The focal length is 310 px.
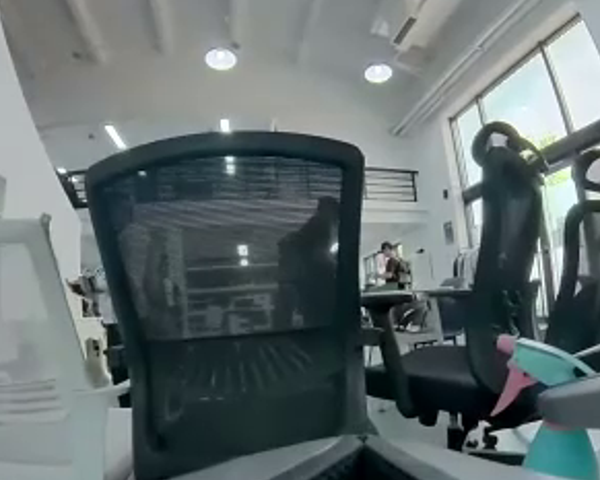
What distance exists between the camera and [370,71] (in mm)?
5087

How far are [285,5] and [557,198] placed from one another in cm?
525.3

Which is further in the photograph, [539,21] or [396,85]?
[396,85]

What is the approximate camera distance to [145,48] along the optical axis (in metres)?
5.617

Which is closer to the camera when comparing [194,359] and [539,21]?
[194,359]

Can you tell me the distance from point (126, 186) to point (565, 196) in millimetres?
4902

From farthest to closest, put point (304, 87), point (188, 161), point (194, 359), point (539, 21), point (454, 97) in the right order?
point (304, 87), point (454, 97), point (539, 21), point (194, 359), point (188, 161)

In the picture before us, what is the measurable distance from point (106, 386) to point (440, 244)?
5.895 metres

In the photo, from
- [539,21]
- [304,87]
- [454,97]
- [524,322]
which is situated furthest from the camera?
[304,87]

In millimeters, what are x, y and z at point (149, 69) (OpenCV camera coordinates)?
(-2991, -3356, 5670)

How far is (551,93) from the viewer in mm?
3427

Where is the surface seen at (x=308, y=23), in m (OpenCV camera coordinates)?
(0.031, -3.703, 4.877)

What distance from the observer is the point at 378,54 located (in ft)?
17.671

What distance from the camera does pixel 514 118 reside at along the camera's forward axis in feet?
13.662

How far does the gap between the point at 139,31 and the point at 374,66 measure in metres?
4.411

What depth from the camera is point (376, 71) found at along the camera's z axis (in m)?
5.056

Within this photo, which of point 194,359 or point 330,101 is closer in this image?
point 194,359

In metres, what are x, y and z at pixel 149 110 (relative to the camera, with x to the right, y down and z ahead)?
(-2.936, -2.528, 5.772)

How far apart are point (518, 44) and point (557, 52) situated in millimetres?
589

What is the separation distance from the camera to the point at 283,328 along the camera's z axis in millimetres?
567

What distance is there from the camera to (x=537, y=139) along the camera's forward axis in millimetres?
3766

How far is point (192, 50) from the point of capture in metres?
5.685

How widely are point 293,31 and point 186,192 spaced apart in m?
6.008
